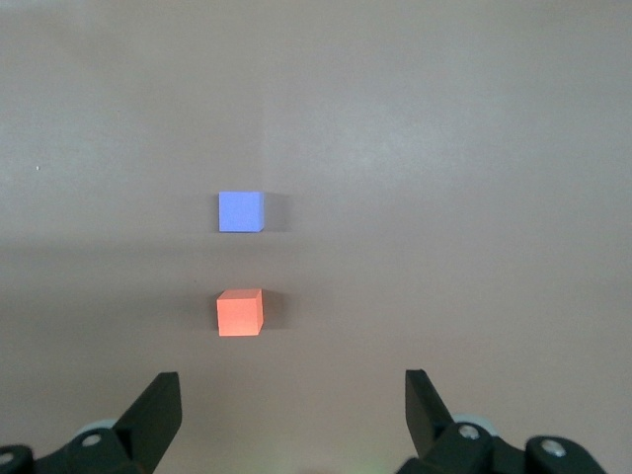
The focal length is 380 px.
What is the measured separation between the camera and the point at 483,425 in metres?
0.693

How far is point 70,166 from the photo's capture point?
62.3cm

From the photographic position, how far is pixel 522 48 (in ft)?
1.954

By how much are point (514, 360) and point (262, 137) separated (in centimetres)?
58.5

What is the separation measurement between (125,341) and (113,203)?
0.241 metres

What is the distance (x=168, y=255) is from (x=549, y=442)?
63.3 cm

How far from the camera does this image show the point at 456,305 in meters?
0.659

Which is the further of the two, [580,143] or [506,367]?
[506,367]

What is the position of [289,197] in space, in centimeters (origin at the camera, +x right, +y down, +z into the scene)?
(-4.7, -6.9, 63.2)

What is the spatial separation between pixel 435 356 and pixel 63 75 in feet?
2.543

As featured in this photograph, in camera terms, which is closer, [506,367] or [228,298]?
[228,298]

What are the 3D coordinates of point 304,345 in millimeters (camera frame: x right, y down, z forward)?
(-24, 187, 672)

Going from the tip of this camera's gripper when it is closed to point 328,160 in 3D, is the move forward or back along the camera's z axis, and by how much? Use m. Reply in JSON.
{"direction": "forward", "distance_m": 0.459}

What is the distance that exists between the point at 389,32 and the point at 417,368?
0.564 meters

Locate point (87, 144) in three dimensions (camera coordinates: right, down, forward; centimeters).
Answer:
(-37.7, -15.3, 61.8)

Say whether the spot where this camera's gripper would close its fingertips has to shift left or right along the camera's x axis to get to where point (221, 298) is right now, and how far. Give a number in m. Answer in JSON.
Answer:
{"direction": "left", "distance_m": 0.143}

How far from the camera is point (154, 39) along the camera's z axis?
594 millimetres

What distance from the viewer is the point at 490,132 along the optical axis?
61.6 cm

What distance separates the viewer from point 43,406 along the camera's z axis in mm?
686

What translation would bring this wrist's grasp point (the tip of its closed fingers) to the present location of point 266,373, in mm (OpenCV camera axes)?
(-82, 181, 516)

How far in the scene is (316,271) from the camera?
0.652 meters

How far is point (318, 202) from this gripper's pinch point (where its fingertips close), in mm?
485

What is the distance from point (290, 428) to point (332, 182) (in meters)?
0.450

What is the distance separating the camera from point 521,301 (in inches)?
25.90
